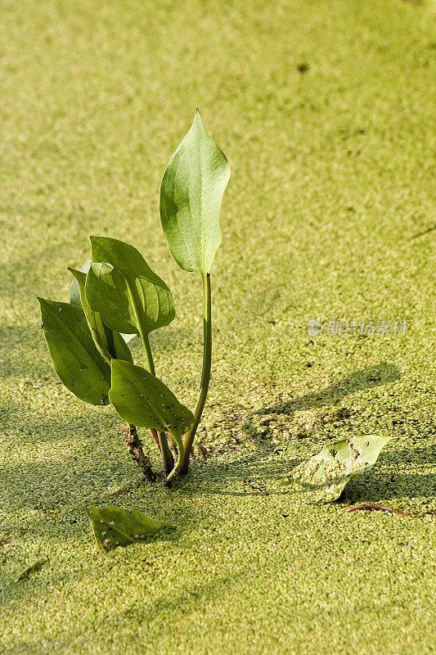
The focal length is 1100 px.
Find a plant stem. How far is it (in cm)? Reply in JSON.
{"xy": [204, 372], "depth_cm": 76.0}
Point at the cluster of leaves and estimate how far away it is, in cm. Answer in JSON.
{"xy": [143, 307], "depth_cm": 75.1}
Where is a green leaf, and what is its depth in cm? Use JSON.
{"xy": [193, 200], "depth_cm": 75.1}
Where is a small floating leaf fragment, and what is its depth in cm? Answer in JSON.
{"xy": [335, 467], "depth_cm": 76.9}
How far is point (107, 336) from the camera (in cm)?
77.3
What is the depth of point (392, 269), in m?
1.07
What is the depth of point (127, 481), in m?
0.81
